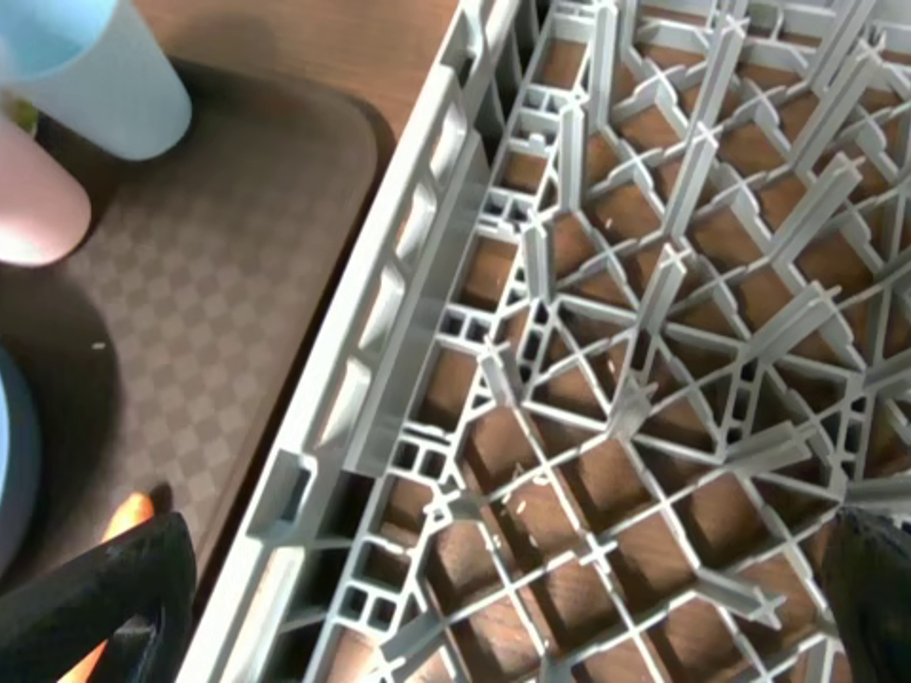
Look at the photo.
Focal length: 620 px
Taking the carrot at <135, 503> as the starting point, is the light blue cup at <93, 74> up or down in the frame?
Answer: up
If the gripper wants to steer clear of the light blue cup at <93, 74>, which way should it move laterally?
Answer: right
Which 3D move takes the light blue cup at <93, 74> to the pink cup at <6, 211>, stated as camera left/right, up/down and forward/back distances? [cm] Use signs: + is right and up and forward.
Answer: -4.3, -6.4, 0.2
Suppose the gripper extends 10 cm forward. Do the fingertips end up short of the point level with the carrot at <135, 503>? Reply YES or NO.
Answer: YES
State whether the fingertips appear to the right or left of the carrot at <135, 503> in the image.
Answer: right
